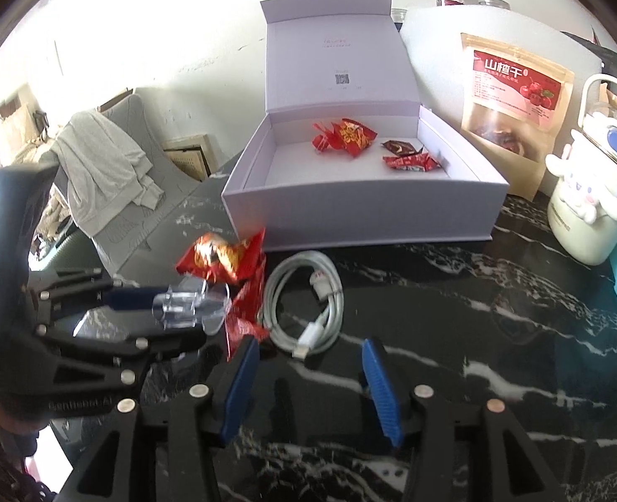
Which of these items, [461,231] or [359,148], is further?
[359,148]

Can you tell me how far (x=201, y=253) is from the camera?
178 mm

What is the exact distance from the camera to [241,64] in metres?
0.571

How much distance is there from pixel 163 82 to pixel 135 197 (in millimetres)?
449

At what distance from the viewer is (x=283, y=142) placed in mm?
357

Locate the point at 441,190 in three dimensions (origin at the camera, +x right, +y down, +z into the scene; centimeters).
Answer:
(9.4, -4.5, 16.2)

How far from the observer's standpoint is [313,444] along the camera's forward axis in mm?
107

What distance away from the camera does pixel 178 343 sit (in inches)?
5.02

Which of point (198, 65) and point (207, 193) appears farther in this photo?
point (198, 65)

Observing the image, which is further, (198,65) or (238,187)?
(198,65)

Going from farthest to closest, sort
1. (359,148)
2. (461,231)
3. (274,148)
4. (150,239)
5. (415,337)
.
(274,148), (359,148), (150,239), (461,231), (415,337)

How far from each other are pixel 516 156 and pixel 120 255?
91.9 centimetres

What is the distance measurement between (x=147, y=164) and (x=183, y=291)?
2.641 feet

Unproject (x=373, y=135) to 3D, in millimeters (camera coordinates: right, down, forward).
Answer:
(89, -161, 324)

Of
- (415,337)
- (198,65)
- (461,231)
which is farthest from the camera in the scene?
(198,65)

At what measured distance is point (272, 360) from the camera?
0.478ft

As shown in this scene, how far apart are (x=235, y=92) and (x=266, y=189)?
26.57 inches

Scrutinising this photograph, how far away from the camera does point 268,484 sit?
0.092m

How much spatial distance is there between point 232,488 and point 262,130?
0.346 m

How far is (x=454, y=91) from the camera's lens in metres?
0.269

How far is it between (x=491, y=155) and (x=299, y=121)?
0.256 meters

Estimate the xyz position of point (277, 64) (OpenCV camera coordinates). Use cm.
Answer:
(-4.7, -29.1, 32.1)

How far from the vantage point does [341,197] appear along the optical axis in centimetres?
17.3
